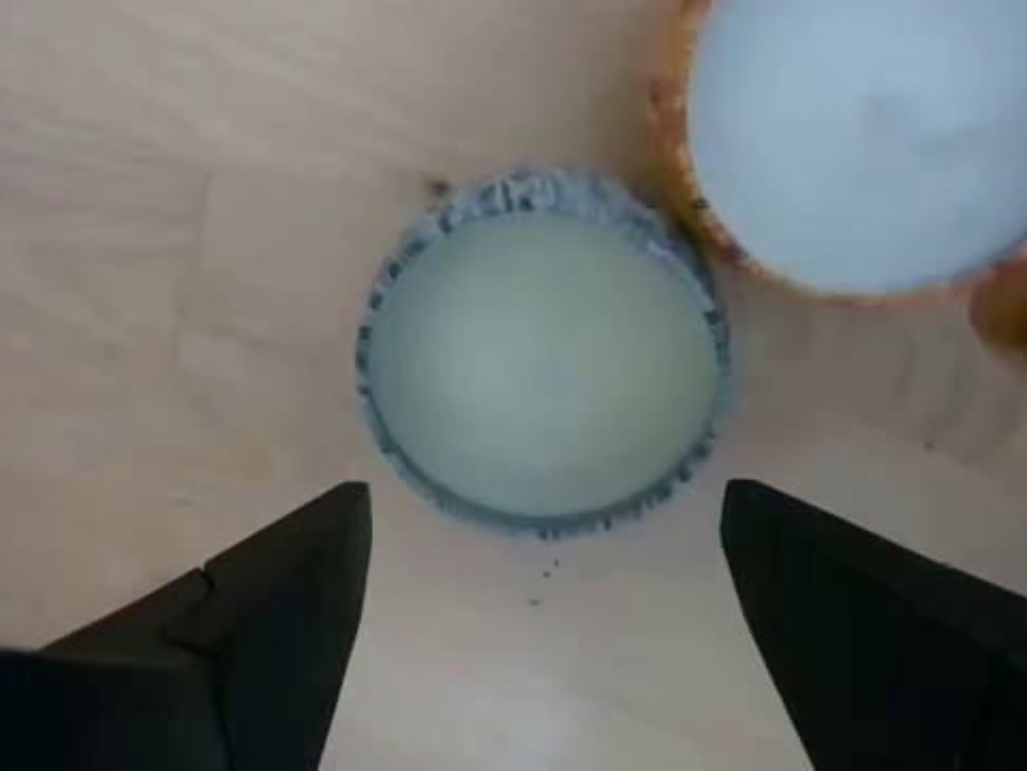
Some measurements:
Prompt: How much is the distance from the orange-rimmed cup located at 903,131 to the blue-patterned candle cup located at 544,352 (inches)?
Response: approximately 2.3 inches

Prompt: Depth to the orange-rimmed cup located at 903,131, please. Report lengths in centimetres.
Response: approximately 9.1 centimetres

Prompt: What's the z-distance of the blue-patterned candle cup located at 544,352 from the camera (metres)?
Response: approximately 0.112 metres

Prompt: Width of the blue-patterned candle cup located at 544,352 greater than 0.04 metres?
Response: yes

